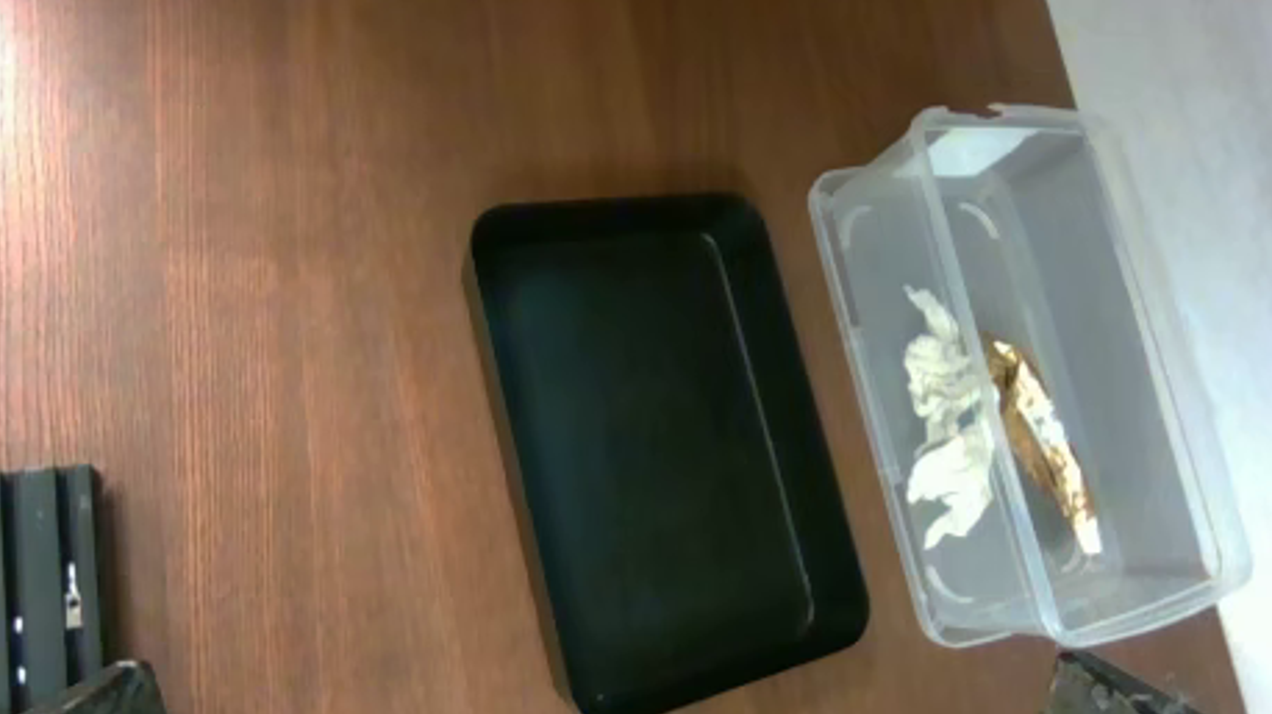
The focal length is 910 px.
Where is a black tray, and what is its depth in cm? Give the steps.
Pixel: (670, 468)
Opposite edges: (596, 204), (727, 687)
Apparent size = √((727 - 596)² + (687 - 204)²) = 500 px
Physical size ≈ 27.9 cm
Distance = focal length × physical size / apparent size = 910 × 27.9 / 500 = 50.8 cm
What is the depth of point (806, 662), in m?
0.503
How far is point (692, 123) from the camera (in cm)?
58.4
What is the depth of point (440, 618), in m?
0.443
